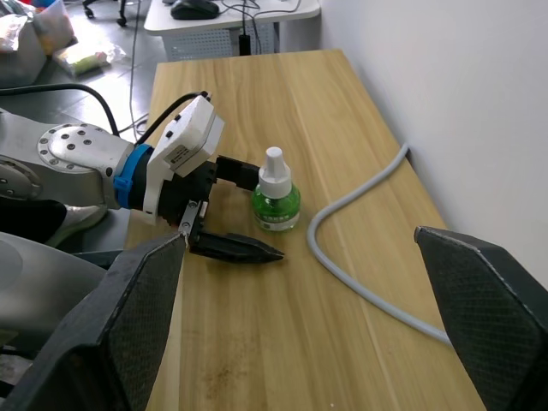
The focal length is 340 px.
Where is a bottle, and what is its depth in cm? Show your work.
Location: (276, 200)
Endpoints: (255, 188), (297, 188)
Apparent size = 297 - 255 = 42 px
Physical size ~ 3.8 cm
Depth = focal length * physical size / apparent size = 340 * 3.8 / 42 = 30.8 cm
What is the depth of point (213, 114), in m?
0.249
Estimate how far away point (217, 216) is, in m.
0.328
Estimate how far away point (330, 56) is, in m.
0.540
